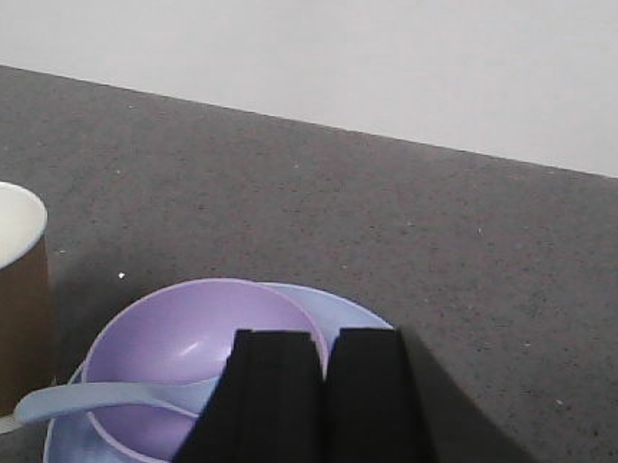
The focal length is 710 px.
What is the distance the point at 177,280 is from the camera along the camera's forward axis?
53.8 cm

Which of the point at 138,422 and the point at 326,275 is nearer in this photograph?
the point at 138,422

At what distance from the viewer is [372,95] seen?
0.701 metres

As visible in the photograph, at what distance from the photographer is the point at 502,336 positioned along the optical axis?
0.501 metres

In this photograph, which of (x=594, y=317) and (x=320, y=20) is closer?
(x=594, y=317)

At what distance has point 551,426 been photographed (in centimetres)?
44.2

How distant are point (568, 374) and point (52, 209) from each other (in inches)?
16.72

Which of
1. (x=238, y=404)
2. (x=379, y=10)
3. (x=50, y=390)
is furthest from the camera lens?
(x=379, y=10)

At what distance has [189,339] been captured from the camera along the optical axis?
0.451 metres

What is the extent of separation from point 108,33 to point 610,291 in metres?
0.558

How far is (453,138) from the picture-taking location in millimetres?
701

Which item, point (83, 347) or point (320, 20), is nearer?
point (83, 347)

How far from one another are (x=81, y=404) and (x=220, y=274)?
0.641 ft

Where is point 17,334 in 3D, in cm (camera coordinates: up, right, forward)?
(-5.5, -15.7, 39.3)

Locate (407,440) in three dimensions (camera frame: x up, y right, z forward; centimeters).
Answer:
(-2.6, 1.2, 8.9)

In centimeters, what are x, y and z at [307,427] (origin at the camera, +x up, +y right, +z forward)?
(-2.4, 0.0, 8.9)

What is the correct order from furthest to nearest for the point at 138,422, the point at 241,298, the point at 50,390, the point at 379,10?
the point at 379,10 → the point at 241,298 → the point at 138,422 → the point at 50,390

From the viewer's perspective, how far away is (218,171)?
0.660 meters

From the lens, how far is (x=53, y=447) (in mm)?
390

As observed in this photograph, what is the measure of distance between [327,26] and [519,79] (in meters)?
0.188

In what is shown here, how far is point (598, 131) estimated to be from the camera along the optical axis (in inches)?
25.62

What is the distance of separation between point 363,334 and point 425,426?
2.9 centimetres

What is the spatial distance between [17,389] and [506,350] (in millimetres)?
310
